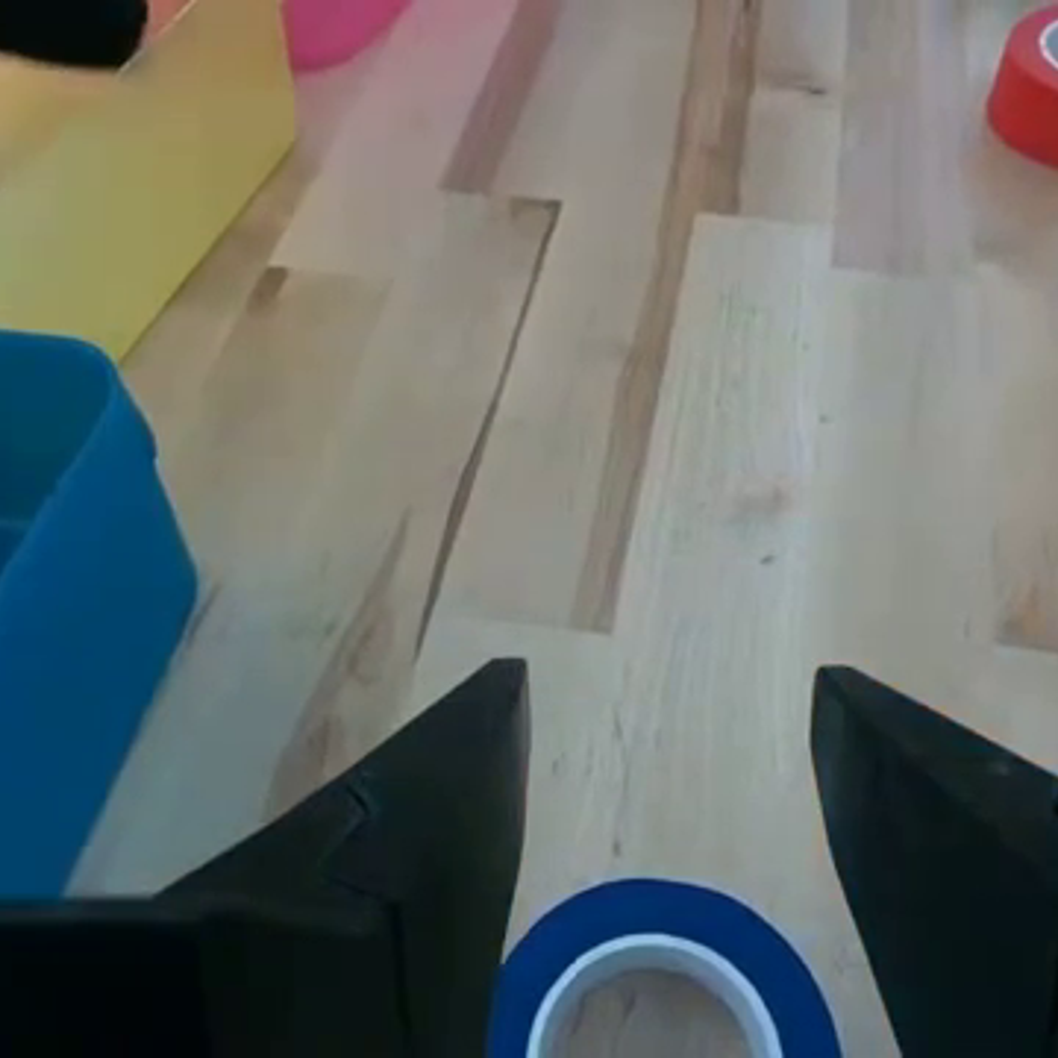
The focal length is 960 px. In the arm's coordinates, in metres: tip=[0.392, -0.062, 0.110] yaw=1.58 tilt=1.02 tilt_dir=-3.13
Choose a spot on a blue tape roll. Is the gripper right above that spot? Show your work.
Blue tape roll: pixel (659, 985)
Where the gripper would land: (640, 907)
Error right in the image ~ 0.004 m
Error up in the image ~ -0.008 m
Image right, in the arm's axes = (cos(yaw), sin(yaw)) = (cos(1.58), sin(1.58)) = (-0.009, 1.000)
Image up, in the arm's axes = (-sin(yaw), cos(yaw)) = (-1.000, -0.009)
Move = error right * image right + error up * image up = 0.004 * (-0.009, 1.000) + (-0.008) * (-1.000, -0.009) = (0.008, 0.004) m
New position = tip + move = (0.392, -0.062) + (0.008, 0.004) = (0.400, -0.058) m
Length of the move = sqrt(0.008**2 + 0.004**2) = 0.009 m
Lined up (within 0.02 m)? 0.009 < 0.02, so yes
